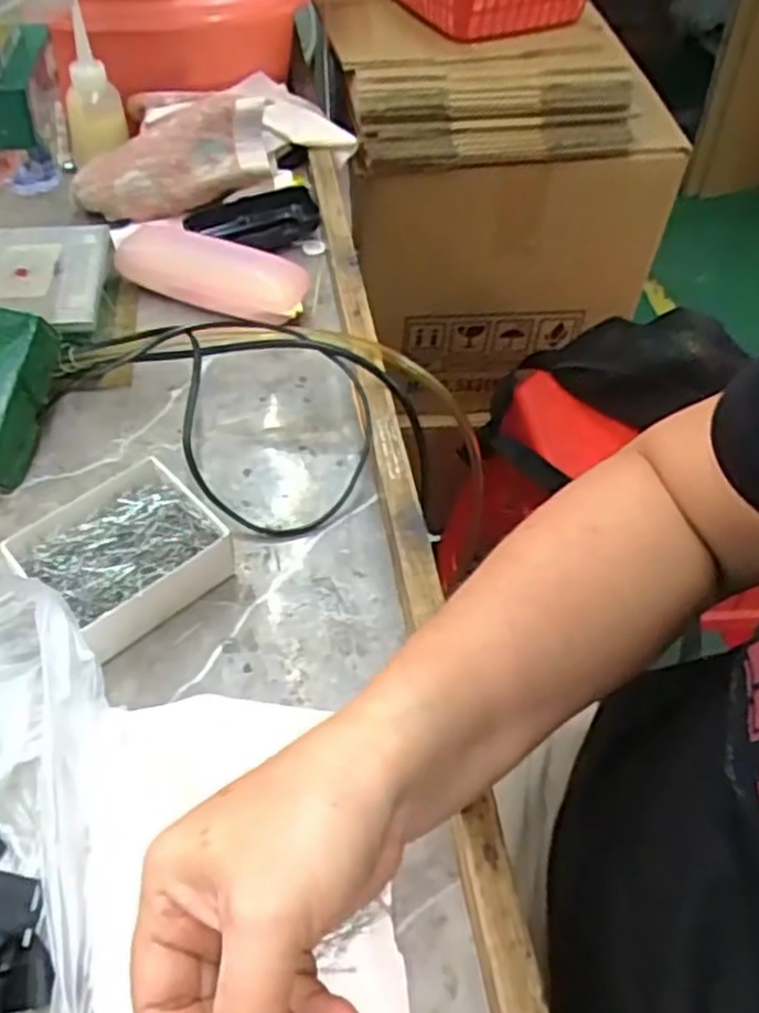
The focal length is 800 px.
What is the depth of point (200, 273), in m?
0.585
